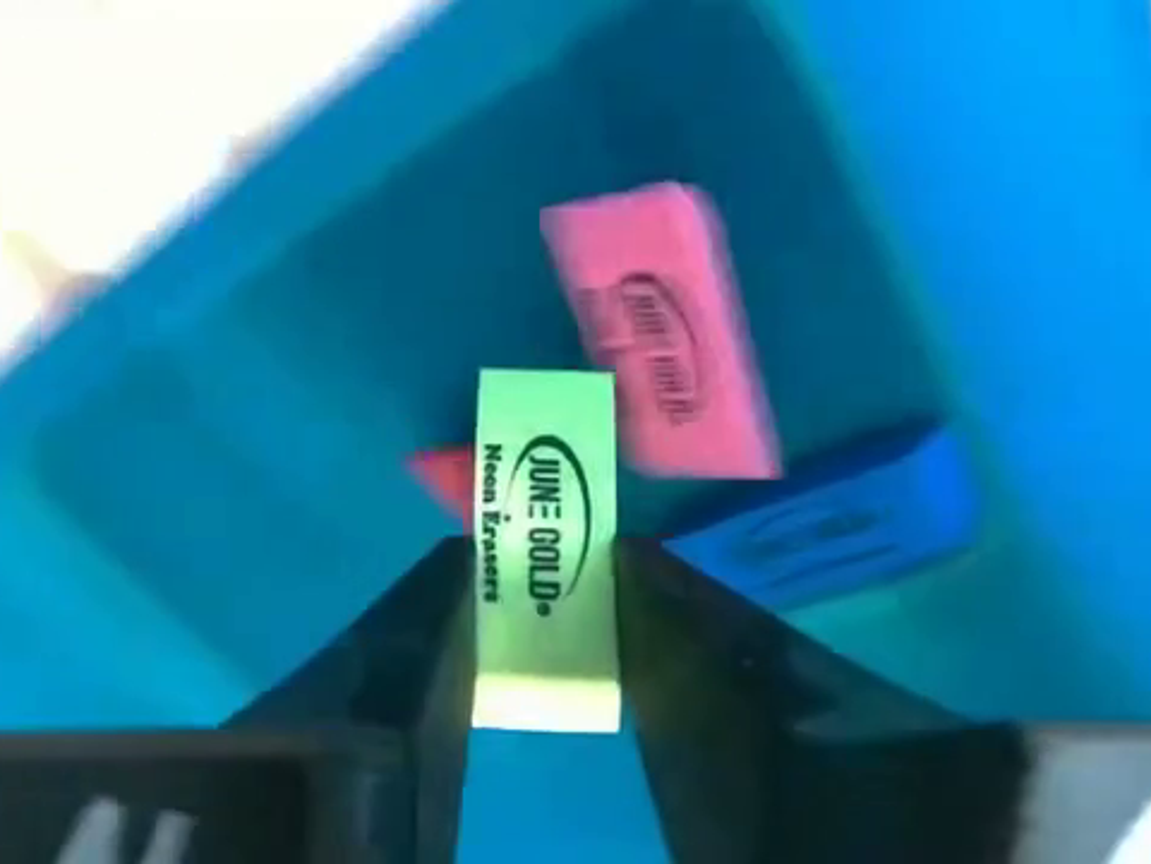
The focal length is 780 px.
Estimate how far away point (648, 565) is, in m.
0.093
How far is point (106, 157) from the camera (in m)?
0.123
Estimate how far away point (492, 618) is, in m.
0.101
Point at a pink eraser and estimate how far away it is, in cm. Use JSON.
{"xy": [636, 241], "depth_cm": 10.7}
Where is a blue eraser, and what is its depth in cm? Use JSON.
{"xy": [842, 526], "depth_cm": 12.9}
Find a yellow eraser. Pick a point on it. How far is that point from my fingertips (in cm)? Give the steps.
Where the fingertips would meet: pixel (554, 565), depth ≈ 10.9 cm
Yellow eraser: pixel (545, 457), depth ≈ 10.6 cm
Ahead = object depth − fingertip depth = 10.6 − 10.9 = -0.3 cm
Right of the fingertips ≈ -0.2 cm
Down from the fingertips ≈ -1.5 cm
Distance = √(ahead² + right² + down²) = √((-0.3)² + (-0.2)² + (-1.5)²) = 1.5 cm
